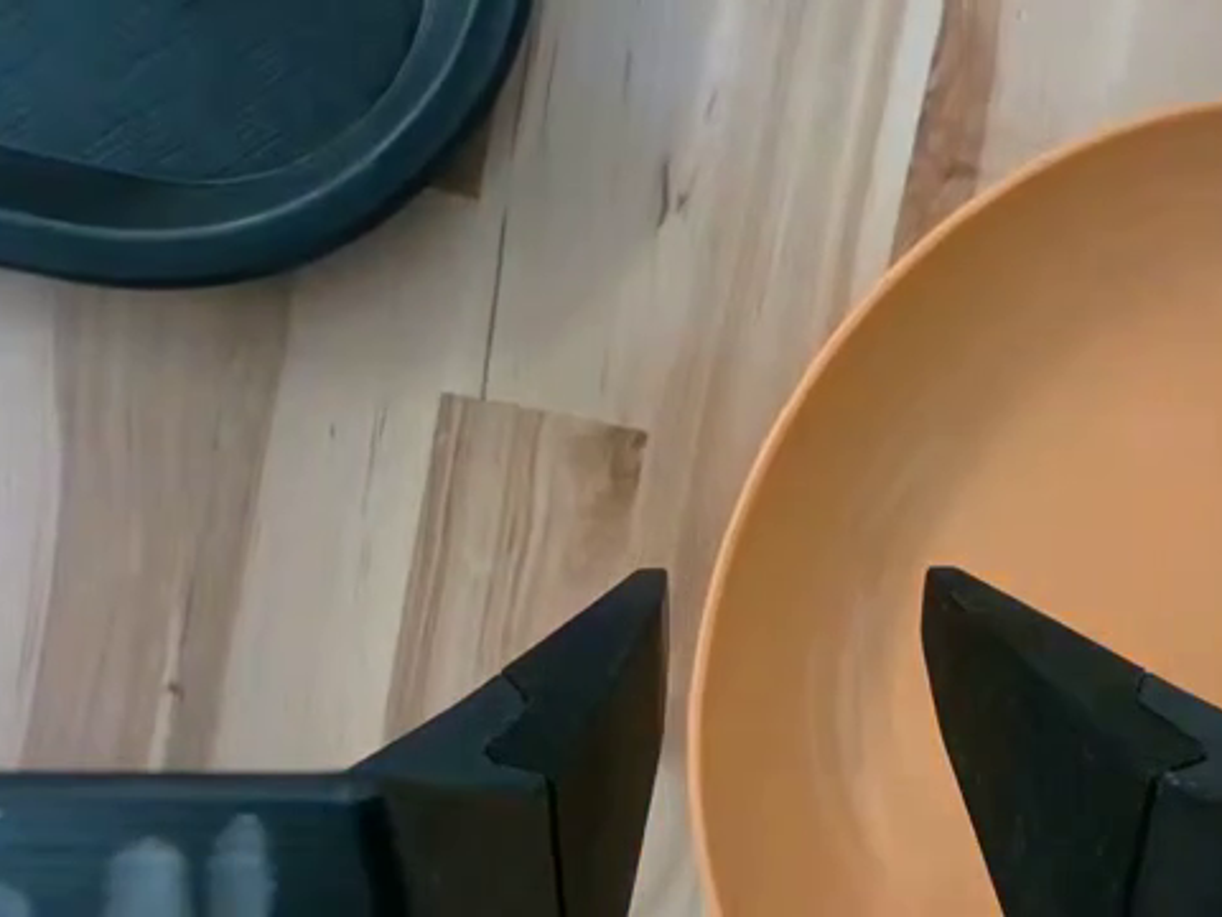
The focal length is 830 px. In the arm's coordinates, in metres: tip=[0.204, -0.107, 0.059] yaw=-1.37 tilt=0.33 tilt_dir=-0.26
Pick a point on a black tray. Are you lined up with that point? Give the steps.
Black tray: at (169, 141)
Going straight down, the gripper lands at: (729, 534)
Error right in the image ≈ -0.107 m
Error up in the image ≈ 0.079 m
Image right, in the arm's axes = (cos(yaw), sin(yaw)) = (cos(-1.37), sin(-1.37)) = (0.199, -0.980)
Image up, in the arm's axes = (-sin(yaw), cos(yaw)) = (0.980, 0.199)
Move = error right × image right + error up × image up = -0.107 × (0.199, -0.980) + 0.079 × (0.980, 0.199) = (0.056, 0.121) m
New position = tip + move = (0.204, -0.107) + (0.056, 0.121) = (0.260, 0.014) m
Length of the move = √(0.056² + 0.121²) = 0.133 m
Lined up (within 0.02 m)? 0.133 ≥ 0.02, so no
